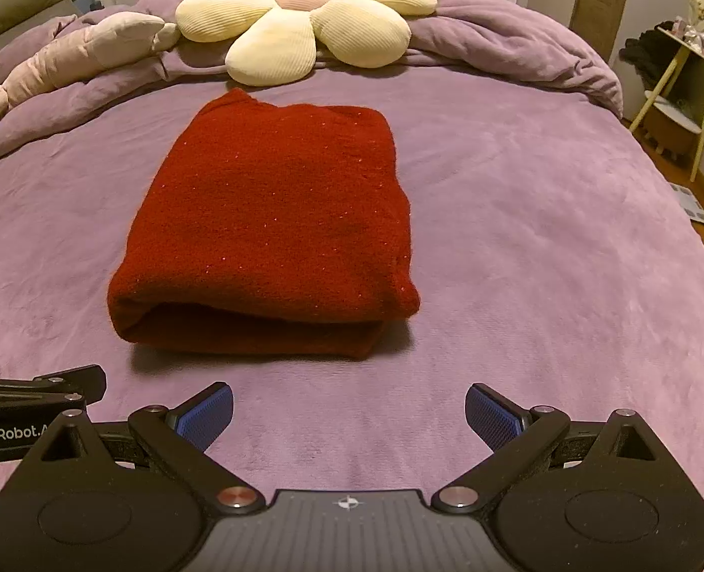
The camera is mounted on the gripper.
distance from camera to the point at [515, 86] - 23.1 in.
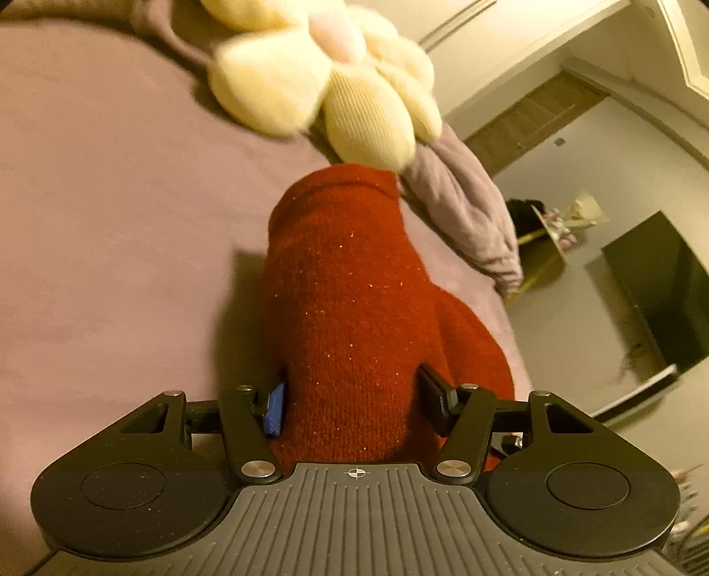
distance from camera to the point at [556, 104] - 99.8 in.
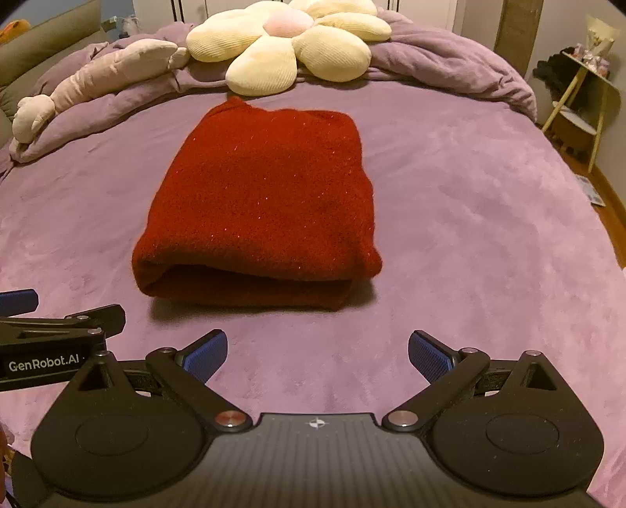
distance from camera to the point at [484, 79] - 20.3 in.
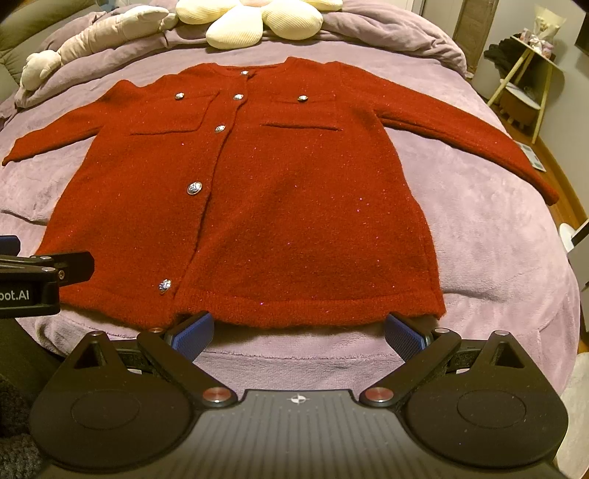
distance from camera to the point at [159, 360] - 2.7 in.
